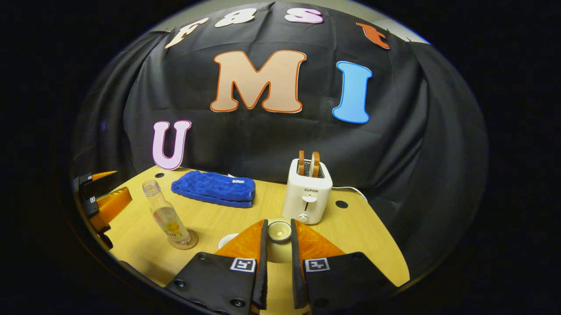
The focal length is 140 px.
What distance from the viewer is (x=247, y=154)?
2.052 ft

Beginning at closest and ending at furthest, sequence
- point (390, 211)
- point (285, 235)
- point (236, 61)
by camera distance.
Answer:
point (285, 235) → point (236, 61) → point (390, 211)

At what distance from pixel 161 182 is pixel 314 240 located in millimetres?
706

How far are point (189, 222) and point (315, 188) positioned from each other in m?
0.390

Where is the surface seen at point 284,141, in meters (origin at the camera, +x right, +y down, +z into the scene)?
(0.015, -0.093, 0.579)

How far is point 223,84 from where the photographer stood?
472 mm

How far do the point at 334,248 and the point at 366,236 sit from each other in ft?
1.231

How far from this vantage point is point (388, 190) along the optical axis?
1.774 ft

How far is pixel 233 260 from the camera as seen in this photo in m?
0.064

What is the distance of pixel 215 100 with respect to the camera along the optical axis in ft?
1.660

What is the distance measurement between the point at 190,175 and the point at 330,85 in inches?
28.16

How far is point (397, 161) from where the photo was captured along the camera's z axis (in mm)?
486

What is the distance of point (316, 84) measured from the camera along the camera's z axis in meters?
0.463

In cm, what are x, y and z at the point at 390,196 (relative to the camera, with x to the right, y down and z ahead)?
(56.4, 20.5, 54.2)

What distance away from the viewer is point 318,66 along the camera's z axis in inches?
16.84

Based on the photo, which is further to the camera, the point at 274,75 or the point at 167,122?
the point at 167,122

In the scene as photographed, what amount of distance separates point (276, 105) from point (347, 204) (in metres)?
0.534

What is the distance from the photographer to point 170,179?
1.718ft

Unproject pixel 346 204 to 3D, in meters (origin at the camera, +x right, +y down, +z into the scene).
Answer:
(0.262, 0.194, 0.500)

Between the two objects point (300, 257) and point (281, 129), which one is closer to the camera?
point (300, 257)

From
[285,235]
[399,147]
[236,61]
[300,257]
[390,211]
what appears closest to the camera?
[300,257]

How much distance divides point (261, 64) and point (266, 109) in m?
0.223

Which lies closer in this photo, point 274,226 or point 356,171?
point 274,226
